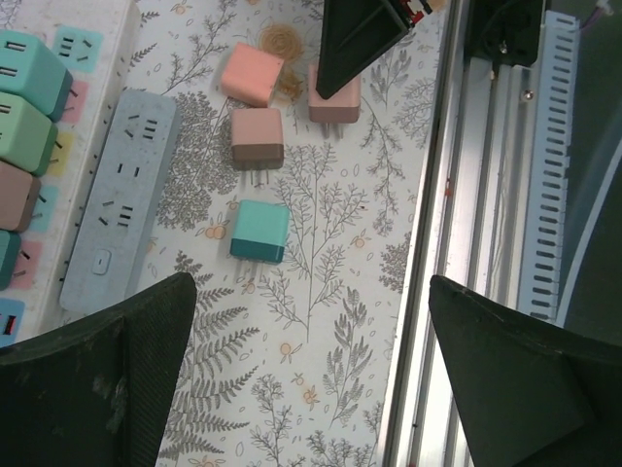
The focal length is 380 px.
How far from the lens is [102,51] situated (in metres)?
0.29

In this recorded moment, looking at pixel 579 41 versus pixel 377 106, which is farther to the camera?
pixel 579 41

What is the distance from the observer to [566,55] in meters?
0.38

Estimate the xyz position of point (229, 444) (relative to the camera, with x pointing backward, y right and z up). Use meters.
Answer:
(-0.294, -0.060, -0.163)

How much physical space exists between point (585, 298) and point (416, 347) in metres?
0.17

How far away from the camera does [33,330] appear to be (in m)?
0.26

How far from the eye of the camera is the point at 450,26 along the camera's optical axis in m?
0.37

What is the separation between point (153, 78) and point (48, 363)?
0.32m

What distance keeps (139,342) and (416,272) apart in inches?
10.51

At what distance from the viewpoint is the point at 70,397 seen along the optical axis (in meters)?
0.07

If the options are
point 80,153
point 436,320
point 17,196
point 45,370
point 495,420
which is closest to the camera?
point 45,370

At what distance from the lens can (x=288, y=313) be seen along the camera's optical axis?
1.026 feet

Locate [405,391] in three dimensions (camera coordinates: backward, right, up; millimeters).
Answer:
(-316, 82, -131)

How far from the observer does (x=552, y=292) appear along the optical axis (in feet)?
1.12

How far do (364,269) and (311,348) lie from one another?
0.262 ft

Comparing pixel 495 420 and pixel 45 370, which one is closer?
pixel 45 370

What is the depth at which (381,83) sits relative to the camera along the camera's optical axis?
1.148ft
